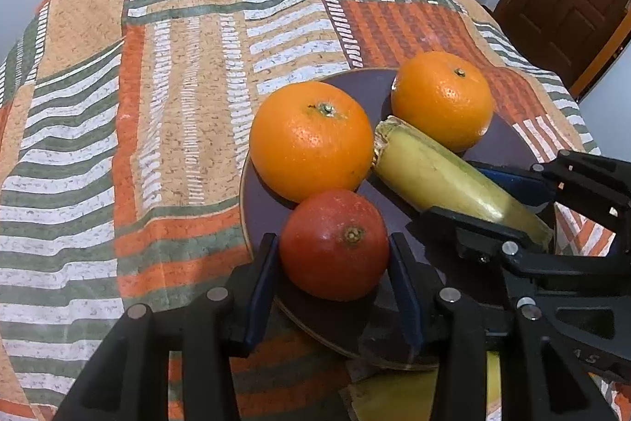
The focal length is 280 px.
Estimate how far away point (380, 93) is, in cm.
18.9
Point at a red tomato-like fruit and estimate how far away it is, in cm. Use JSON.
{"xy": [335, 244], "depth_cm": 9.7}
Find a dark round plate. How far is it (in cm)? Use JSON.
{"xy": [509, 152], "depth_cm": 17.7}
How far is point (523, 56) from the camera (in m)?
1.55
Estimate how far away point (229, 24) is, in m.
0.22
